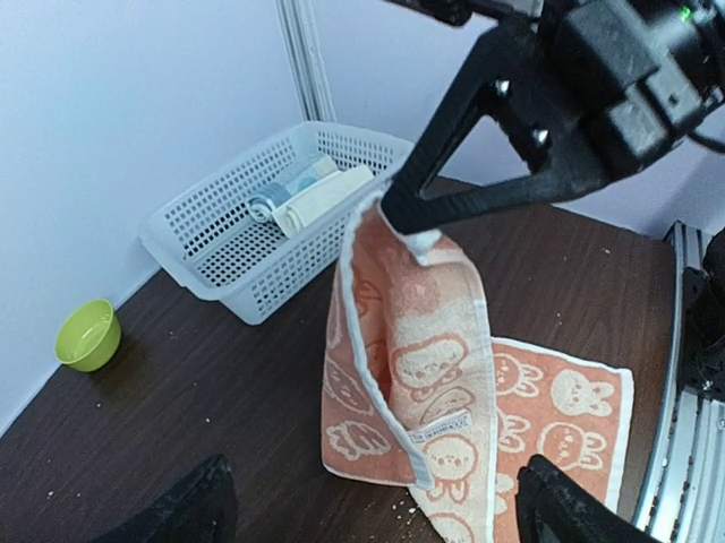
Quick one: the spot at <221, 449> nearer the lens than the spot at <440, 59>?
yes
I want to know how far the spot at <163, 373> is from the camera. (in centimeters) Leave out the unit.
41.5
i need the depth for the spot at <198, 62>
(in centimeters) Leave out the unit.
51.6
farther from camera: the spot at <301, 444> or the spot at <254, 514>?
spot at <301, 444>
Give me the direct distance from the spot at <659, 393> to the spot at <254, 514>. (in centimeters) Leave out the unit.
41.8
Tell me how far into the scene the spot at <659, 393> sits, measured from the camera. (in centimeters) Leave out the unit.
30.7
